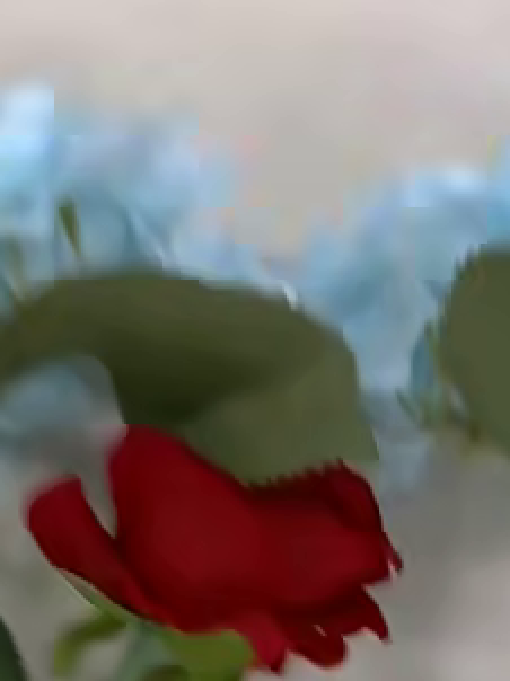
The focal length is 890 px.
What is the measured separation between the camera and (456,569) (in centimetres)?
27.6

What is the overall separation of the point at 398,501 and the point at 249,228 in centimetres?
9.9

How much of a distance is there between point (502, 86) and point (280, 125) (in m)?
0.074

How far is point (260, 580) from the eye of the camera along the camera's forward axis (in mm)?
213

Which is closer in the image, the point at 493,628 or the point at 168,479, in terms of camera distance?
the point at 168,479

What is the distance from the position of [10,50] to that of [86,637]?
0.208 m

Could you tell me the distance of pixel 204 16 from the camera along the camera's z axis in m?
0.315

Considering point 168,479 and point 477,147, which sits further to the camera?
point 477,147

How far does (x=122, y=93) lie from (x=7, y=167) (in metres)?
0.110

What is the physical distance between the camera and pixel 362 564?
22.4 cm

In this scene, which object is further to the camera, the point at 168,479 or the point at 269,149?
the point at 269,149

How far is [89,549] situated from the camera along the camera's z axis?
213mm

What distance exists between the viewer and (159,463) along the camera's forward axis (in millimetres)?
211

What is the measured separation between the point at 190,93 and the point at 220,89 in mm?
11

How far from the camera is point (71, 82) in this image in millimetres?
314

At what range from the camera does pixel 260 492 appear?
217 mm

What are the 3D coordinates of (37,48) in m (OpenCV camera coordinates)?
(-0.081, -0.109, 0.318)

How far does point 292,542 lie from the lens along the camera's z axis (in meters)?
0.218

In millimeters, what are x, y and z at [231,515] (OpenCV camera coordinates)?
(-6, 41, 211)

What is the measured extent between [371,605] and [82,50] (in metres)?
0.213

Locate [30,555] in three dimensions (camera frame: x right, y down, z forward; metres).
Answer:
(-0.072, 0.069, 0.284)
